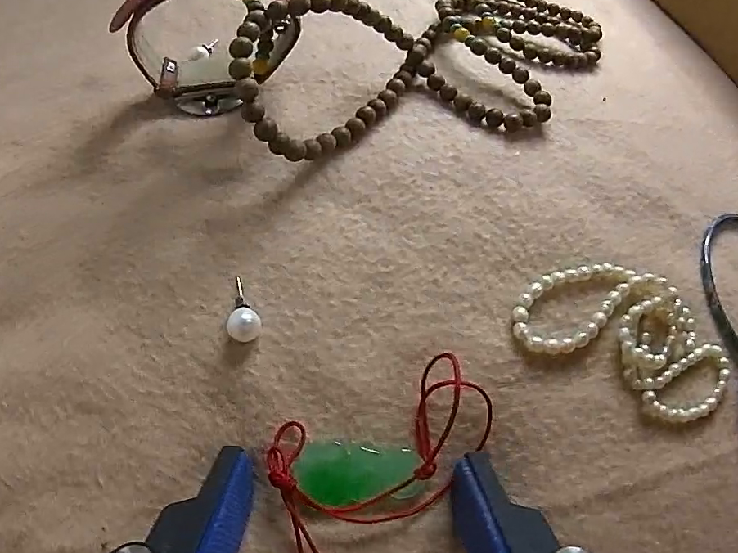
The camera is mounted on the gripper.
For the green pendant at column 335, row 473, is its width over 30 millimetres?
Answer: Nope
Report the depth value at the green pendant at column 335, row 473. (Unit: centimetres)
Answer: 11.8 centimetres
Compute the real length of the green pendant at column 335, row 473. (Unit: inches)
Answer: 1.1 inches
